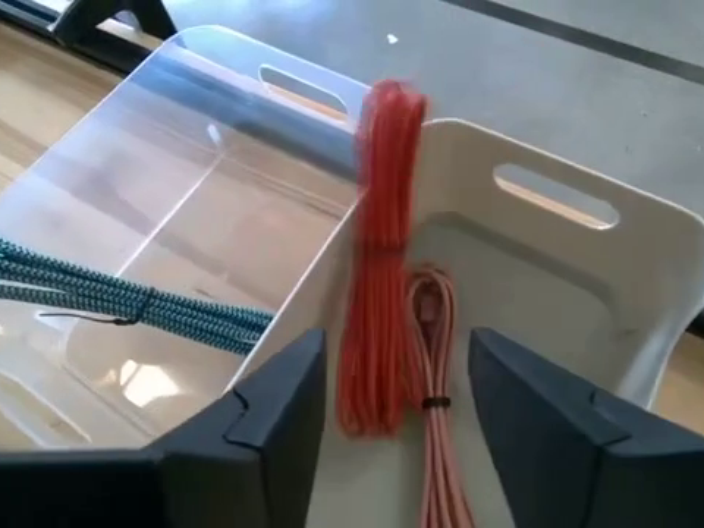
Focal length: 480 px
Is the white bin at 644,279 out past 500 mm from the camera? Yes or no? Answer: No
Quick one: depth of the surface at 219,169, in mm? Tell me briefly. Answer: In this image, the depth of the surface at 219,169 is roughly 313 mm.
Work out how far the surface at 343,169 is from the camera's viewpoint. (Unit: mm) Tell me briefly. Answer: The surface at 343,169 has a depth from the camera of 295 mm.
